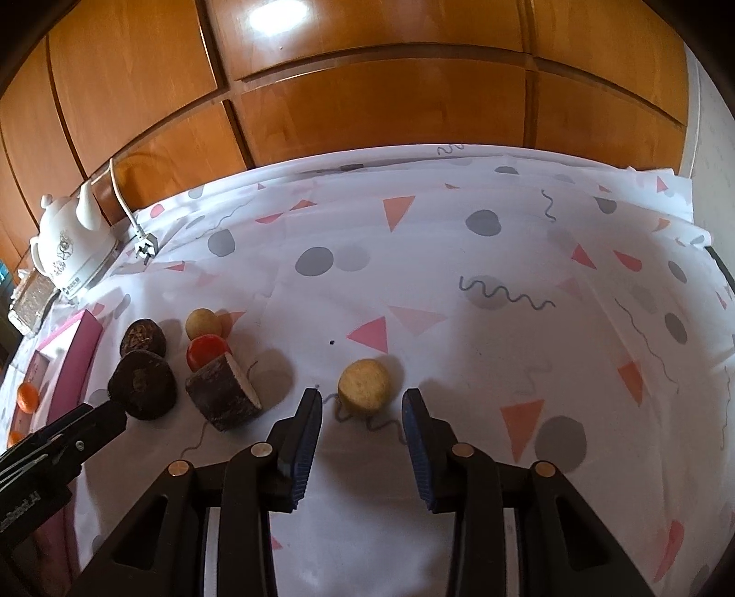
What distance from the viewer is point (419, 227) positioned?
0.214 metres

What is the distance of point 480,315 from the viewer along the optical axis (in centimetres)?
16.2

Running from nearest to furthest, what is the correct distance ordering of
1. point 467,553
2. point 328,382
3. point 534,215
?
point 467,553 < point 328,382 < point 534,215

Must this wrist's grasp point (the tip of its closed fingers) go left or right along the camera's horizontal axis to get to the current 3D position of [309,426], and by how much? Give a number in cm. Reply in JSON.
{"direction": "left", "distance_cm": 1.9}

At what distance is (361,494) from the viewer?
0.108 metres

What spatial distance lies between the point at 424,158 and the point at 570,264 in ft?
0.688

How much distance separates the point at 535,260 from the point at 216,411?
9.00 inches

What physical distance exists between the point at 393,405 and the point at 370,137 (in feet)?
1.059

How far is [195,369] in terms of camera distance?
0.476 ft

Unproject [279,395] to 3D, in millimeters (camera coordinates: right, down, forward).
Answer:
(-44, 41, 147)

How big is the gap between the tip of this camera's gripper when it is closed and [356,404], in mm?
5

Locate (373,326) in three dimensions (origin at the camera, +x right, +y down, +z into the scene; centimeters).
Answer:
(0.8, 0.3, 16.9)

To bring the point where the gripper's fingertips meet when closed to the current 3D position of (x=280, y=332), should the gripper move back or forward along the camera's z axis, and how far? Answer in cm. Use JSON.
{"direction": "forward", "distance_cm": 4.7}

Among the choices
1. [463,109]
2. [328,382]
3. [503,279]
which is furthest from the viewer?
[463,109]

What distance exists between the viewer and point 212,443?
5.10 inches

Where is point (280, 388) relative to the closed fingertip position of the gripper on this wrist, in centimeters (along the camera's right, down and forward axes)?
(-4.6, 0.1, 2.1)

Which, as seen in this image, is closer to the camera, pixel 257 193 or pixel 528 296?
pixel 528 296

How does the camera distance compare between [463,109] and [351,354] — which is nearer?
[351,354]

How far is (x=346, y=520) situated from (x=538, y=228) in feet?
0.810

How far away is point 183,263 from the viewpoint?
0.243 metres

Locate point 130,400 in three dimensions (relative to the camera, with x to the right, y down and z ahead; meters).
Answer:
(-0.143, 0.049, 0.127)

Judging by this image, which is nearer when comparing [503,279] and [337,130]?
[503,279]

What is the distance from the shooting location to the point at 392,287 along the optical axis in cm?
18.7

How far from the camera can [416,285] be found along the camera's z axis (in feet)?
0.605

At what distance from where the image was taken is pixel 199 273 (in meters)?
0.232

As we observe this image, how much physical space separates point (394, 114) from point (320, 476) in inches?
14.53

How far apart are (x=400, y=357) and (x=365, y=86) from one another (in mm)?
317
